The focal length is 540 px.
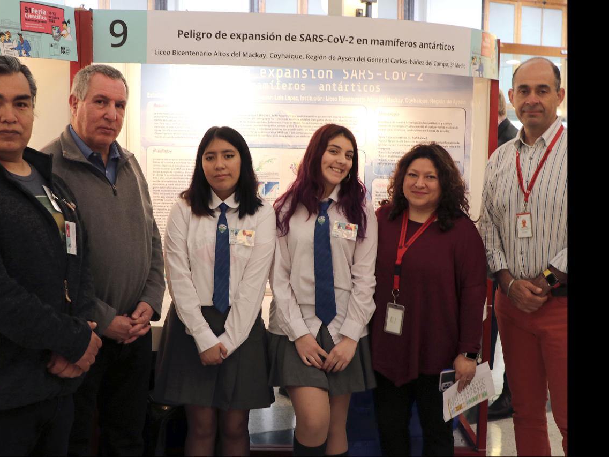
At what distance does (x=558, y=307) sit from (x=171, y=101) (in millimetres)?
2290

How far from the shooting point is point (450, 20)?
32.8ft

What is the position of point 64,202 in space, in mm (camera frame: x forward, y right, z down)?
(1908, -845, -90)

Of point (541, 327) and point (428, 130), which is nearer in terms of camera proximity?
point (541, 327)

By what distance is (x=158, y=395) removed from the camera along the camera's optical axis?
8.30 ft

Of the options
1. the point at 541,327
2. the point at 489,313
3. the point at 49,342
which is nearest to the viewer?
the point at 49,342

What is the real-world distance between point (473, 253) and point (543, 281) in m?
0.35

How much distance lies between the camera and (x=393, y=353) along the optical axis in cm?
250

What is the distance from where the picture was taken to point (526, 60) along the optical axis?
2620 mm

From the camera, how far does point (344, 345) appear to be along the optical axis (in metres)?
2.49

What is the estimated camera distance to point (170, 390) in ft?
8.16

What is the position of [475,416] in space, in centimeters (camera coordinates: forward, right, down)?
(331, 104, 114)

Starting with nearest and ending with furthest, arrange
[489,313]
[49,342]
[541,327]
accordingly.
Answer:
1. [49,342]
2. [541,327]
3. [489,313]

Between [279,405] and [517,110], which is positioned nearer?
[517,110]

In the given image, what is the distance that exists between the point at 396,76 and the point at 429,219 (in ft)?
3.55

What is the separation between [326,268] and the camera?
2485mm

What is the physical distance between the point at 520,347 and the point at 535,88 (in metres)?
1.24

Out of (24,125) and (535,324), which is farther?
(535,324)

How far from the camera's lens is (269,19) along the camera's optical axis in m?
2.83

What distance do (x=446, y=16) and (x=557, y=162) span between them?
8.37 meters

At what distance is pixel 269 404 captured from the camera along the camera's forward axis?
2526mm

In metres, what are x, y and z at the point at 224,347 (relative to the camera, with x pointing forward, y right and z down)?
(2.42, -0.36, 0.53)

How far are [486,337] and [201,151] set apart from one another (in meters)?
1.92
